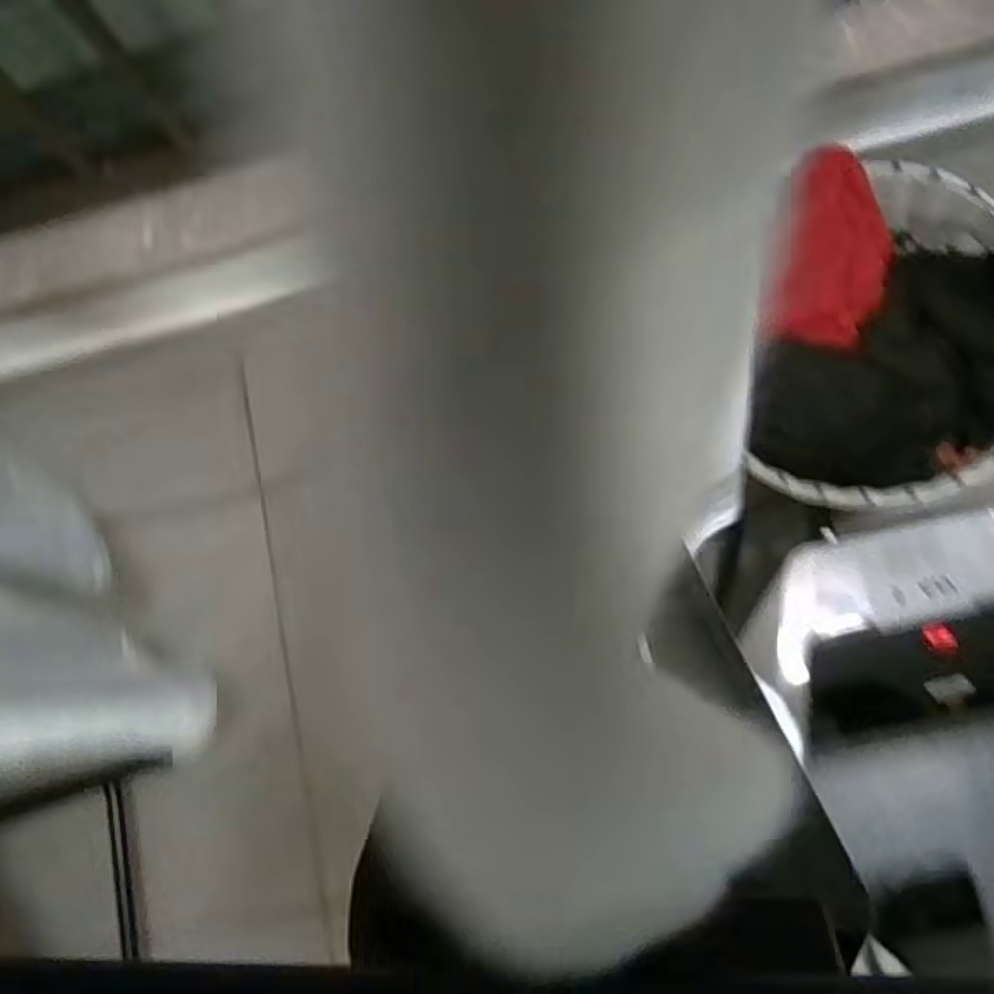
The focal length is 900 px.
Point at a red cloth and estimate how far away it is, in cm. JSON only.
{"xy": [829, 247], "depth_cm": 86.9}
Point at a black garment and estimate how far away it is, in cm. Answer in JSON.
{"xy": [896, 372], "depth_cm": 88.5}
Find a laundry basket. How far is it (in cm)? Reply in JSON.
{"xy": [993, 207], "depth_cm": 87.0}
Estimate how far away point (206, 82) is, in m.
1.017
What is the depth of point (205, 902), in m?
1.184
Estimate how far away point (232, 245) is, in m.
1.116
